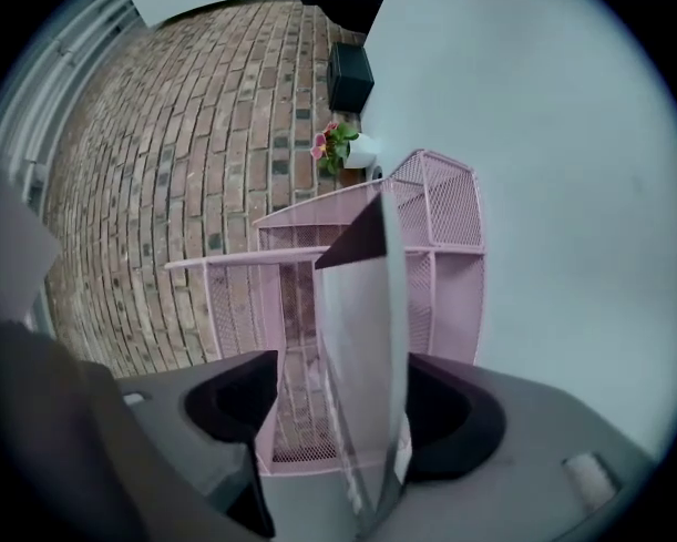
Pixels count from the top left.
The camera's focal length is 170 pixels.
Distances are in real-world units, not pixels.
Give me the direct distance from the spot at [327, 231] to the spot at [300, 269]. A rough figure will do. Around 120 mm.
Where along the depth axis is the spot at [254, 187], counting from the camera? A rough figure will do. 373 mm.
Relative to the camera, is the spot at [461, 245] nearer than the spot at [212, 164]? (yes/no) Yes.
